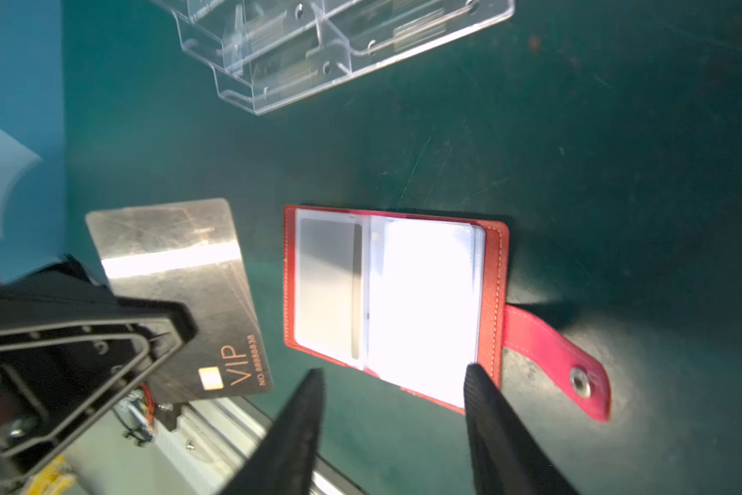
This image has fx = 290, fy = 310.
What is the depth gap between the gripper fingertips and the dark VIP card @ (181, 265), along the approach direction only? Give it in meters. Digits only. 0.039
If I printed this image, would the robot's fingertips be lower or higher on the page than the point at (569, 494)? higher
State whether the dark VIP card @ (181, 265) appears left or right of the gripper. left
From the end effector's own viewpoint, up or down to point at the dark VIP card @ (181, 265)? up
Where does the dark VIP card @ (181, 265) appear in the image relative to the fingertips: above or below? above
